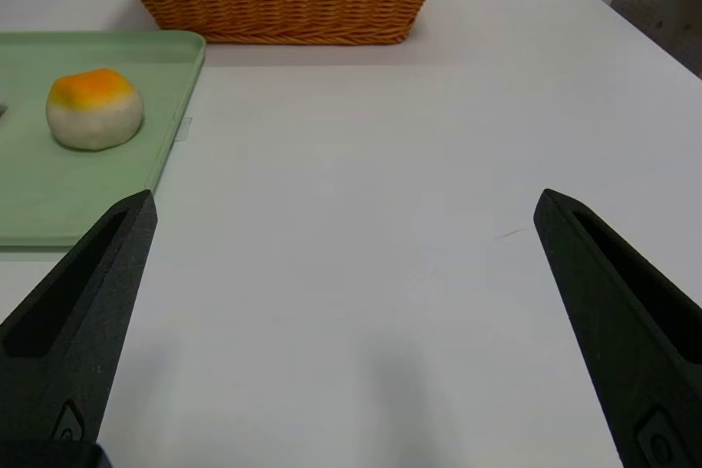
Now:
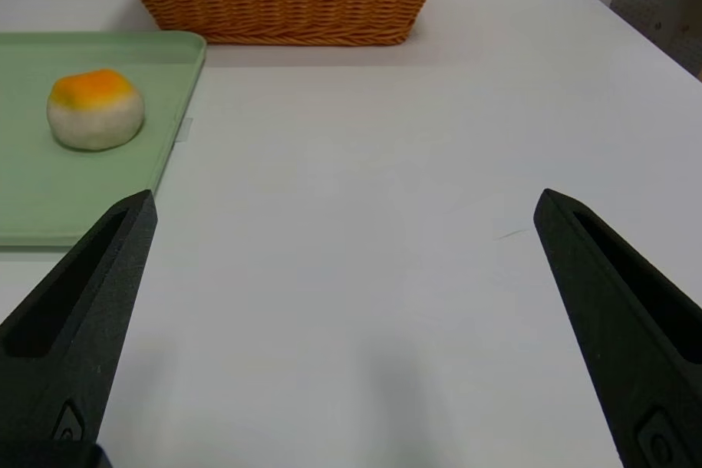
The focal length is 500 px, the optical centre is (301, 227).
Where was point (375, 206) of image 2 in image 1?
[375, 206]
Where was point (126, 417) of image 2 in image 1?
[125, 419]
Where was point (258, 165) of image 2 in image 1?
[258, 165]
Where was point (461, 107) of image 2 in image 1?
[462, 107]
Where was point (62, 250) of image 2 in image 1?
[62, 250]
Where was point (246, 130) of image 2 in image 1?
[246, 129]
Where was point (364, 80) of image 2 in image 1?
[365, 80]
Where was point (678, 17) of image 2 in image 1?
[679, 15]
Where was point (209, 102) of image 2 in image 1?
[208, 101]
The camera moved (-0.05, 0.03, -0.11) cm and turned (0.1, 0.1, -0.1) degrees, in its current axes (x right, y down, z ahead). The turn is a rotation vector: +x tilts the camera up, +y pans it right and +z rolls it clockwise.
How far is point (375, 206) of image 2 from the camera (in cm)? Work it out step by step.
In image 1: (375, 206)
Lens distortion: small
With the camera's turn undone = (375, 206) rotated by (-0.1, -0.1, 0.1) degrees = (374, 207)
Disparity in x = 374 − 375 = -1 px, too small to triangulate
Depth ≈ 29.0 cm
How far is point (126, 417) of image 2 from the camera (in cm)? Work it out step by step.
In image 1: (125, 419)
Lens distortion: small
With the camera's turn undone = (125, 419) rotated by (-0.1, -0.1, 0.1) degrees = (124, 420)
Disparity in y = 420 − 417 = 3 px, too small to triangulate
Depth ≈ 19.7 cm
